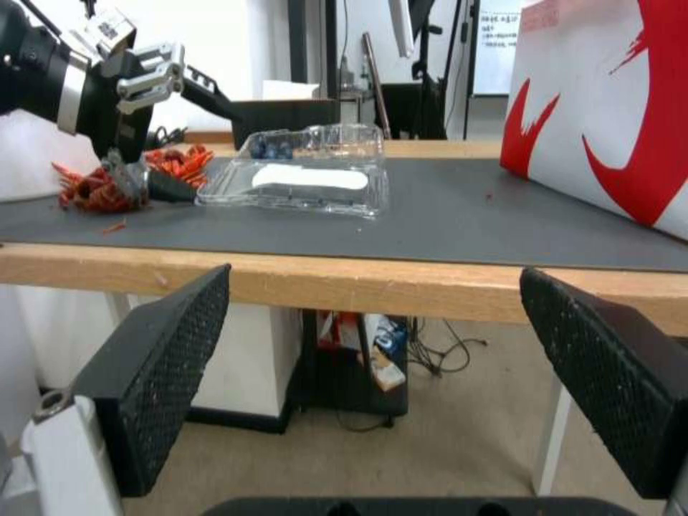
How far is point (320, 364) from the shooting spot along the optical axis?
53.76 inches

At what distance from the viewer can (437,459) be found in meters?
1.112

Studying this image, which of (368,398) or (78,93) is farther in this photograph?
(368,398)

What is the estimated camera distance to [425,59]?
1814 millimetres

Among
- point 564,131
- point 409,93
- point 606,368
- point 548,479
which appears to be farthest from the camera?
point 409,93

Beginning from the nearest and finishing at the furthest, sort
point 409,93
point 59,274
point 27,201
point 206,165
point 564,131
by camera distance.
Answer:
point 59,274 → point 564,131 → point 27,201 → point 206,165 → point 409,93

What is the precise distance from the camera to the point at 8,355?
1.213m

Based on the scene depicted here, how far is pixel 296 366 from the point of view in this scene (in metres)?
1.351

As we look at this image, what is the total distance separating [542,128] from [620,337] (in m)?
0.404

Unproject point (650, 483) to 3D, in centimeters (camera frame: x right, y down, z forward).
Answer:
(6.2, 3.4, 7.1)

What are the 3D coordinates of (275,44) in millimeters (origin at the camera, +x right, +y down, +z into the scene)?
(-209, -484, 1011)

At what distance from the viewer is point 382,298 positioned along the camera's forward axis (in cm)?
25.0

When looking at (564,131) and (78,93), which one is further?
(564,131)

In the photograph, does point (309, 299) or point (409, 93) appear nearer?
point (309, 299)

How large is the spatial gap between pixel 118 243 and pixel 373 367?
1.064 m

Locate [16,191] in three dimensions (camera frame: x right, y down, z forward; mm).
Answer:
(-412, -68, 427)

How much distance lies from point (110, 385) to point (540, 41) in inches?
19.44

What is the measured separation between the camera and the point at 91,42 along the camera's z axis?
1.033ft

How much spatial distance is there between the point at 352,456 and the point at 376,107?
6.818 feet

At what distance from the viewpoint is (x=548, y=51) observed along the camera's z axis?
0.396 m

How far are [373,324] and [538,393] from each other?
666 millimetres

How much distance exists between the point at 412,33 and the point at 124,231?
1.217 meters

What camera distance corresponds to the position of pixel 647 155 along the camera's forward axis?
0.298m
